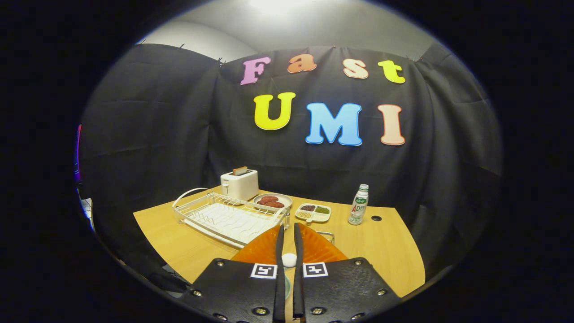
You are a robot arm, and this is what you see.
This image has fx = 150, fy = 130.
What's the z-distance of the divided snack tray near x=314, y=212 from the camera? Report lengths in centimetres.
Roughly 63.3 cm

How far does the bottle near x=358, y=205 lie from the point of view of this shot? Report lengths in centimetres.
Roughly 51.2 cm

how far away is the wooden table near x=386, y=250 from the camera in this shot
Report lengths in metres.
Roughly 0.325 m

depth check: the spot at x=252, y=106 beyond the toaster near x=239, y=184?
Yes

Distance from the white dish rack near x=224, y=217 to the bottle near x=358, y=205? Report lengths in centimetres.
Roughly 54.5 cm

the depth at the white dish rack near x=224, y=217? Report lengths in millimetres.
Roughly 536 mm

